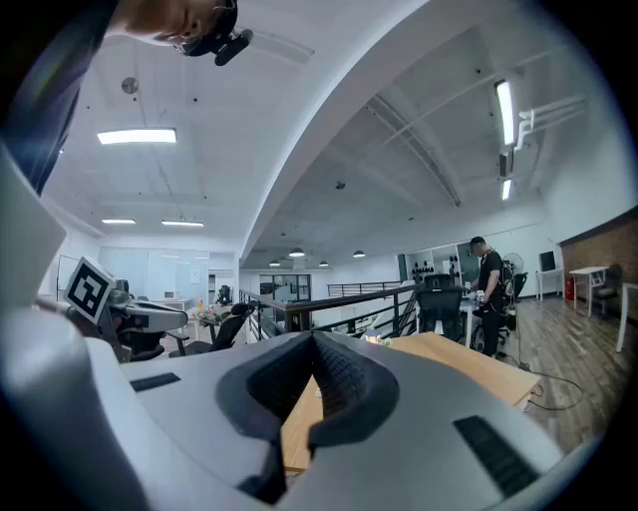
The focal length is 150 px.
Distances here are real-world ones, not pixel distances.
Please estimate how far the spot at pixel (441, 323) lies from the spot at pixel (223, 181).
15.0 ft.

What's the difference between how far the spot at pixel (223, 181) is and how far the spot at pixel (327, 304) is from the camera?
5.3 ft.

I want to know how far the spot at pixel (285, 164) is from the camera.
3.7 ft.

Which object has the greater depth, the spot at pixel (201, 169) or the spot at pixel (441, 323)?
The spot at pixel (201, 169).

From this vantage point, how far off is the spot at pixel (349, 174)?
10.1 ft.

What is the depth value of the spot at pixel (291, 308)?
3.6 ft.

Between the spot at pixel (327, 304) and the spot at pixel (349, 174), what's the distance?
9.8 ft.

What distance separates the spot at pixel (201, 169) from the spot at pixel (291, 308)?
11.1 ft.

